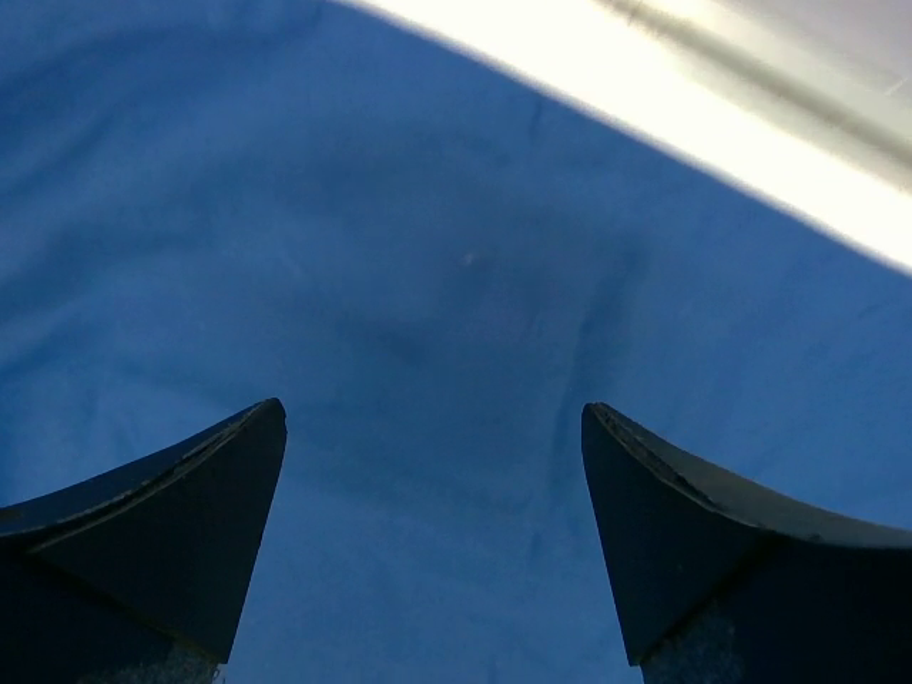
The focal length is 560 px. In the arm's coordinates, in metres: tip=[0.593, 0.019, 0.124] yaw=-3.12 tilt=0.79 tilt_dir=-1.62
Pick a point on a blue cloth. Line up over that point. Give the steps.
Blue cloth: at (287, 200)
Where the gripper would land: (429, 360)
Error right in the picture ~ -0.062 m
Error up in the picture ~ 0.068 m
Picture right, in the arm's axes = (cos(yaw), sin(yaw)) = (cos(-3.12), sin(-3.12)) = (-1.000, -0.022)
Picture up, in the arm's axes = (-sin(yaw), cos(yaw)) = (0.022, -1.000)
Move = error right * picture right + error up * picture up = -0.062 * (-1.000, -0.022) + 0.068 * (0.022, -1.000) = (0.063, -0.067) m
Target = tip + move = (0.593, 0.019) + (0.063, -0.067) = (0.656, -0.048) m
Length of the move = sqrt(0.063**2 + (-0.067)**2) = 0.092 m
Already lined up (within 0.02 m)? 0.092 >= 0.02, so no
